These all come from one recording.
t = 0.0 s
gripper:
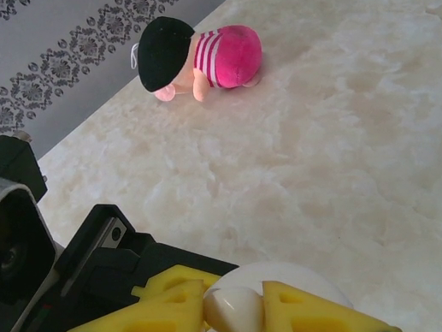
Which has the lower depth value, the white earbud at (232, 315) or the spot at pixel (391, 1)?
The white earbud at (232, 315) is the nearer one.

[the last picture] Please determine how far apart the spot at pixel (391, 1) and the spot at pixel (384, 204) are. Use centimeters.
My estimate is 31.7 centimetres.

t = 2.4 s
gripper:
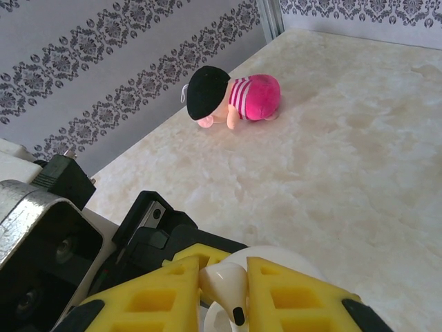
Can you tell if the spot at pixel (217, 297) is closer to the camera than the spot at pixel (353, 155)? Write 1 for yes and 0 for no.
1

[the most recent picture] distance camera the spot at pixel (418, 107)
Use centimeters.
39.6 centimetres, roughly.

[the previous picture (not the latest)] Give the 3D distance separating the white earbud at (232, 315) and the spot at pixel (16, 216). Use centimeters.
About 5.6 centimetres, straight-line.

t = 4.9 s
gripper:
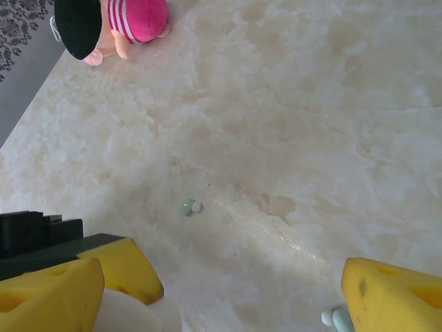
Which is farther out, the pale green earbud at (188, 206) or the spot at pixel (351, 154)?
The pale green earbud at (188, 206) sits farther back.

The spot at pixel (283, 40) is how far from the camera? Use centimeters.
Looks like 35.3 centimetres.

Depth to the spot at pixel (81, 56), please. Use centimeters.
It's about 42.9 centimetres away.

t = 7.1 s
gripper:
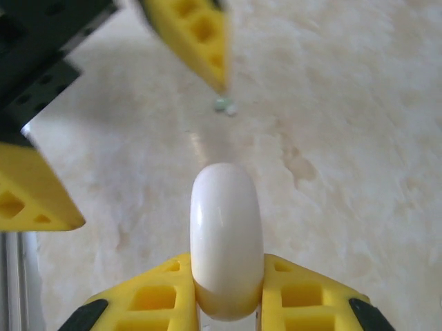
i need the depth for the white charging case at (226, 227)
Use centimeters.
Roughly 6.8 centimetres.

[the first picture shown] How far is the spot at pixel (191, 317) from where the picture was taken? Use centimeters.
Roughly 7.0 centimetres.

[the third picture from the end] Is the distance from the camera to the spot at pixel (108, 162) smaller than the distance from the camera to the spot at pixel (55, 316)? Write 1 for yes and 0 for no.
0

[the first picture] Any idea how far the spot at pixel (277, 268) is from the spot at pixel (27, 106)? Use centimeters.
Roughly 59.3 centimetres in a straight line.

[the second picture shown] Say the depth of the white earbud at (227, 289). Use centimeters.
The camera is 8.0 centimetres from the white earbud at (227, 289).

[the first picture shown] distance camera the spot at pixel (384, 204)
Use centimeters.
Depth: 30.5 centimetres.

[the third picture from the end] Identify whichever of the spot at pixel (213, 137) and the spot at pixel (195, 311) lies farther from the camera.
Probably the spot at pixel (213, 137).

